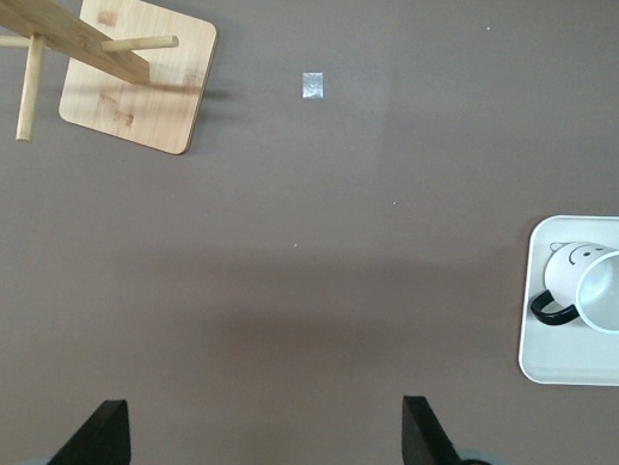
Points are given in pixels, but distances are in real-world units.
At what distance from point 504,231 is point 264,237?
0.300 metres

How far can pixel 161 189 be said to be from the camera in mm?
573

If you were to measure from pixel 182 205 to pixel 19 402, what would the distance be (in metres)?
0.357

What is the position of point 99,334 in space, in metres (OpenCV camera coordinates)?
(-0.276, 0.134, 0.601)

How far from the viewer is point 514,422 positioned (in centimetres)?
61.9

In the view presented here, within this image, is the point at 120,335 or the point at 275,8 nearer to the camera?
the point at 275,8

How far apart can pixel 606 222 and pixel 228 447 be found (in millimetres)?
568

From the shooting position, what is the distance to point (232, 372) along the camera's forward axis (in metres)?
0.609

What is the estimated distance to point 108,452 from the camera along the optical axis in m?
0.132

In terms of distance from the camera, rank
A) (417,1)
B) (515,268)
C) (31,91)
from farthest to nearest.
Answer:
(515,268)
(417,1)
(31,91)

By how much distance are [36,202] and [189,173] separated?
201 mm

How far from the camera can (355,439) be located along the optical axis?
0.623 m

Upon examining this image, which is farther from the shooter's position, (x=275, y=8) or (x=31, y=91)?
(x=275, y=8)

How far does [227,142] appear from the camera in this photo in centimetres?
56.5

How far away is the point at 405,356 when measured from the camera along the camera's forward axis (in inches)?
23.83

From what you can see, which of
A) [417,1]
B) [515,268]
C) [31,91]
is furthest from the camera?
[515,268]

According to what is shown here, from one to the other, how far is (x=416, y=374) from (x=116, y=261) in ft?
1.365

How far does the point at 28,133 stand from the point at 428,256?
1.473 feet

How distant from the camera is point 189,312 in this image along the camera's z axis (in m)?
0.596

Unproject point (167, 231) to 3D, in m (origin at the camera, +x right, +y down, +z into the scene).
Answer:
(-0.179, -0.001, 0.581)

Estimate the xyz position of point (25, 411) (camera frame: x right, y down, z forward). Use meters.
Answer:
(-0.388, 0.245, 0.617)

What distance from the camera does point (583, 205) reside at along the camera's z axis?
1.891 feet

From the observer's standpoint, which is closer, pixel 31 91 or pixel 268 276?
pixel 31 91
